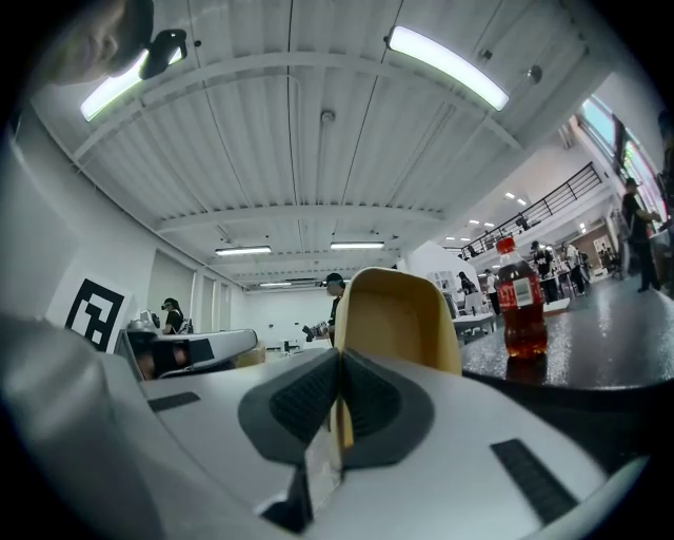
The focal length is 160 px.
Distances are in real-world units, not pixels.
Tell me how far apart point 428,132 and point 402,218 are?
1.55 metres

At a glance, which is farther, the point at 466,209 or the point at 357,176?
the point at 466,209

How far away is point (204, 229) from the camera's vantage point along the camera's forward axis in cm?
241.4

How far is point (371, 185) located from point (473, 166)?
1.63m

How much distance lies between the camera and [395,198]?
2.46 meters

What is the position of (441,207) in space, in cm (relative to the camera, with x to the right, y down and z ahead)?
(199.4, -121.8, 272.4)

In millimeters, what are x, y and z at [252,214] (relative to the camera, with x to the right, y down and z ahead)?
(-1357, -831, 2186)

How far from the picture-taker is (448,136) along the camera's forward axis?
1338 millimetres

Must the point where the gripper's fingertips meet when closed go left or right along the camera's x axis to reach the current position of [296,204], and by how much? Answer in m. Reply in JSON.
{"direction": "left", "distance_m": 0.683}

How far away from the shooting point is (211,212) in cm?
205.9

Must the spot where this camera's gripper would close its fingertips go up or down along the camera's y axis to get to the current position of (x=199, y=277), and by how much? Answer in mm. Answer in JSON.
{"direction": "down", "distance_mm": 186}

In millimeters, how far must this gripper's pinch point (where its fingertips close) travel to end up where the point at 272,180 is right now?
2261

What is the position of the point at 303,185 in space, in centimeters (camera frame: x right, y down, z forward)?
(-50.0, -113.4, 198.1)

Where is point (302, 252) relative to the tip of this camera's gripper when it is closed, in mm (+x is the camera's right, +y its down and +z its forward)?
(-980, -475, 3942)

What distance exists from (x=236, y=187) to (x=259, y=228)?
1055 mm

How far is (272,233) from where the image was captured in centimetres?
299.0

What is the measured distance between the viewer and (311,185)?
6.578ft

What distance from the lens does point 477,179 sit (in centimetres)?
192.4

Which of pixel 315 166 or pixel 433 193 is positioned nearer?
pixel 315 166

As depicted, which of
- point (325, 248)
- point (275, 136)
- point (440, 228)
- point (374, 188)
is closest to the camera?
point (275, 136)

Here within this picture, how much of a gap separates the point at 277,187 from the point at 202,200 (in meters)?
1.19

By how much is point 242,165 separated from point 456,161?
9.153 ft

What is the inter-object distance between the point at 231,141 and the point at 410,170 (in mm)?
2197

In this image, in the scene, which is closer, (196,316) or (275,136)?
(275,136)

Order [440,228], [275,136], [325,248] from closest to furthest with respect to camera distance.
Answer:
1. [275,136]
2. [440,228]
3. [325,248]

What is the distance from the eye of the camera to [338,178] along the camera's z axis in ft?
6.42

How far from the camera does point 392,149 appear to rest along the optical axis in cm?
156.3
